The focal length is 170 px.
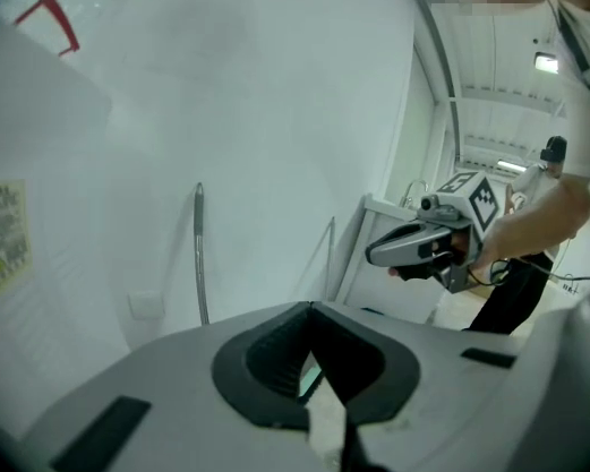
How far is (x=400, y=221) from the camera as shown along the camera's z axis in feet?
2.344

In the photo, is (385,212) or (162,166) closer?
(162,166)

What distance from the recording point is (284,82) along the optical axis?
34.9 centimetres

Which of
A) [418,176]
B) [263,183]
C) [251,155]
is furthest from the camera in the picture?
[418,176]

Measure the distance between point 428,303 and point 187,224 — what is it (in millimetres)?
1006

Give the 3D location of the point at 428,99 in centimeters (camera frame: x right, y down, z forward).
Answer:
(158.9, -160.1, 129.9)

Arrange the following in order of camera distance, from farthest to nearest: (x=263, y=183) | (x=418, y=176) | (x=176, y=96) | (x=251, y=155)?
(x=418, y=176), (x=263, y=183), (x=251, y=155), (x=176, y=96)

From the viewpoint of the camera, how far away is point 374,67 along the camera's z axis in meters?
0.497

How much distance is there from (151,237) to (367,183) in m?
0.827

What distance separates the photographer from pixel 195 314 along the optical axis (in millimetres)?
455

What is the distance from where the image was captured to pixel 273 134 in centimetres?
39.8

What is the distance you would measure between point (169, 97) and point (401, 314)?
116.5cm

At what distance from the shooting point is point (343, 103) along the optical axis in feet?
1.594

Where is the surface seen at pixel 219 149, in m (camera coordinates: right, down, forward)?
(-0.174, -0.189, 0.339)

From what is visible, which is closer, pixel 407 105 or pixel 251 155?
pixel 251 155

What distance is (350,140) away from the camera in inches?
22.58

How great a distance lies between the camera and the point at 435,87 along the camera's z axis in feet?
4.141

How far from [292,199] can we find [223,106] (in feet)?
1.030

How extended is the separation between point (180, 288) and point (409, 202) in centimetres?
133.6

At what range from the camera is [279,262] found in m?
0.579

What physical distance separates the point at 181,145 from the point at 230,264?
1.059 feet

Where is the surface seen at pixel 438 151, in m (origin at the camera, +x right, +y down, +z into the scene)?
(1.916, -1.091, 1.660)

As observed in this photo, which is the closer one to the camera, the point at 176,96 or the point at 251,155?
the point at 176,96
